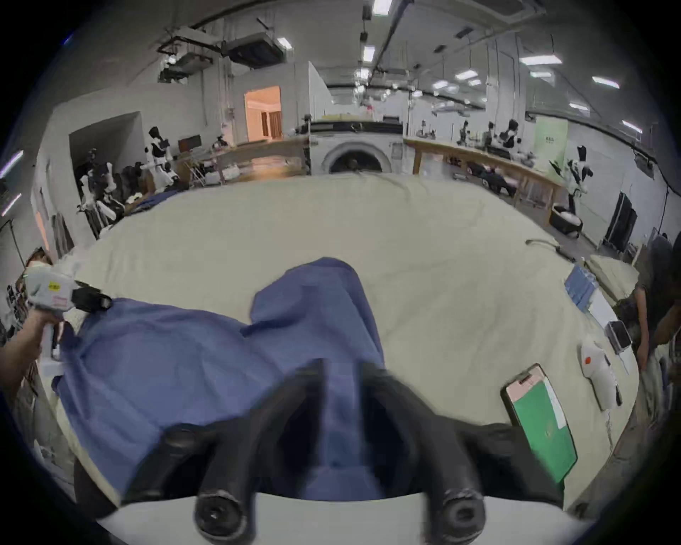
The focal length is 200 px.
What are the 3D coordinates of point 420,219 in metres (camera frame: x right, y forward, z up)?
(0.186, 0.438, 0.124)

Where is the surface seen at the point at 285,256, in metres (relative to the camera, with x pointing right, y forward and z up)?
(-0.094, 0.333, 0.028)

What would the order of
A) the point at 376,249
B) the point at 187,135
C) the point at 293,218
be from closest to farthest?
1. the point at 376,249
2. the point at 293,218
3. the point at 187,135

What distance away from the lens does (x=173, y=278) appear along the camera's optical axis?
290mm

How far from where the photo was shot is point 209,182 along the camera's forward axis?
3.015 meters

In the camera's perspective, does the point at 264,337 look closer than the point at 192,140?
Yes

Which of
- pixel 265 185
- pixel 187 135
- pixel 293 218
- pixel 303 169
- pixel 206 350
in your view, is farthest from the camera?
pixel 187 135

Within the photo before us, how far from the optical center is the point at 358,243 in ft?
1.179

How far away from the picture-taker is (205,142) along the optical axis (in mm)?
4053

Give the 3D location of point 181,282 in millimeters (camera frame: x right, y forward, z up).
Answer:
(-281, 283, -17)

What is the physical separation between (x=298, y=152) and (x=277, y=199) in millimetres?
993

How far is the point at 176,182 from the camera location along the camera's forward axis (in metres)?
2.505

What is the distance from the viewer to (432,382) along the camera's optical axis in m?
0.167

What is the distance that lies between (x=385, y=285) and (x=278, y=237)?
23.0 centimetres

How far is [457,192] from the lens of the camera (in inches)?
25.65

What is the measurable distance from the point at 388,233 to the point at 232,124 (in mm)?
6591

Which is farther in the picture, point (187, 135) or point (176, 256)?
point (187, 135)

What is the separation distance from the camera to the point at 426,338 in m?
0.207

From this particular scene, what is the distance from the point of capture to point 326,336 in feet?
0.454

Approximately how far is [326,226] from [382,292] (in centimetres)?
21.0

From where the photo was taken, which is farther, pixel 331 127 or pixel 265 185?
pixel 331 127

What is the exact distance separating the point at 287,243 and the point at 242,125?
6.568 metres

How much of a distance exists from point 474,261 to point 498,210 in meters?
0.429
